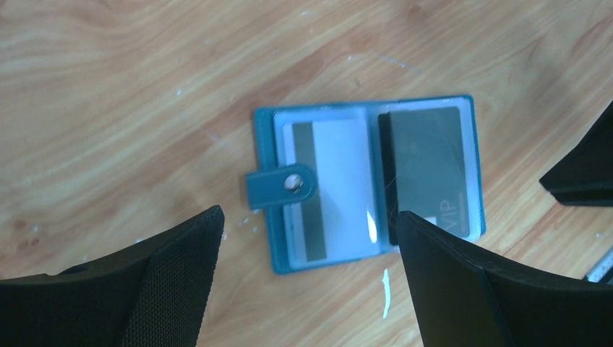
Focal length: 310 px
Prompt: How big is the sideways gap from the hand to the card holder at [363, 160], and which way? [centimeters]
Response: Around 3.2 centimetres right.

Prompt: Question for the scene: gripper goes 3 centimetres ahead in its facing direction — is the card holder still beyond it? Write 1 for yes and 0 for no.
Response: 1

